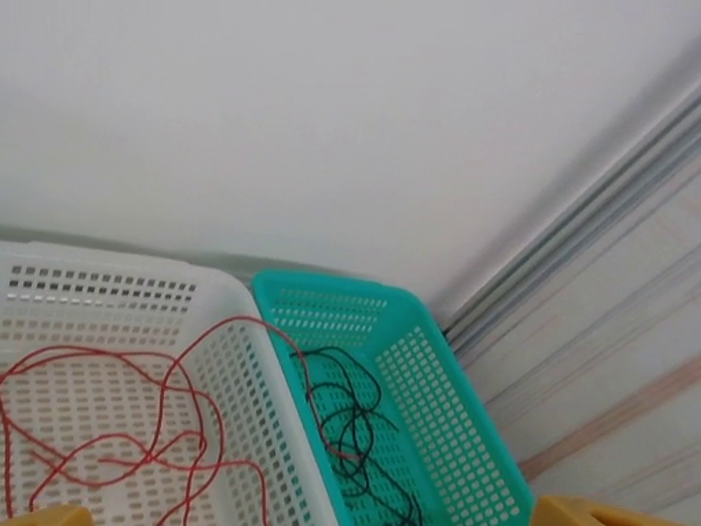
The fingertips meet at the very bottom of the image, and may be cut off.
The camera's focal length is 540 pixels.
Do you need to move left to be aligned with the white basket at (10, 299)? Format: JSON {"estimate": true}
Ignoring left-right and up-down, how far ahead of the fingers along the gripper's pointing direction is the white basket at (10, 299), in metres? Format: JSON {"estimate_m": 0.344}
